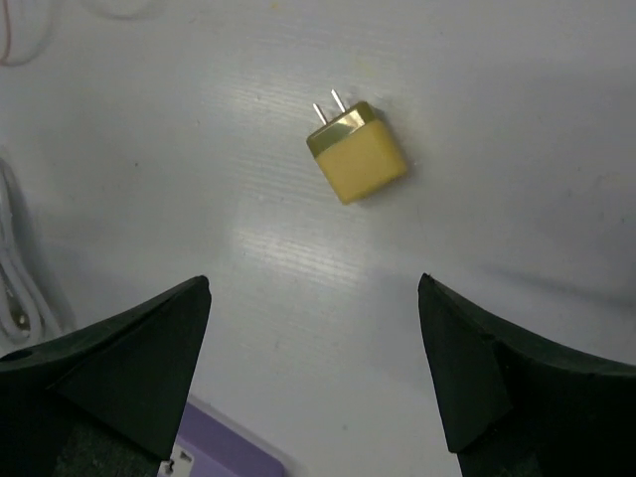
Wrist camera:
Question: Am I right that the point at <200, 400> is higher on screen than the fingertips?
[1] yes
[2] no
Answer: 2

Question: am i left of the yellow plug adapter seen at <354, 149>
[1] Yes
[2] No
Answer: 1

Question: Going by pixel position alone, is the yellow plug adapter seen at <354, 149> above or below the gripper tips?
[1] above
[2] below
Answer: 1

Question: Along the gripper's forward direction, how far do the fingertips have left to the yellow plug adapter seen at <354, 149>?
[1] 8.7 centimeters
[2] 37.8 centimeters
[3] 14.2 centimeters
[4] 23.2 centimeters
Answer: 1

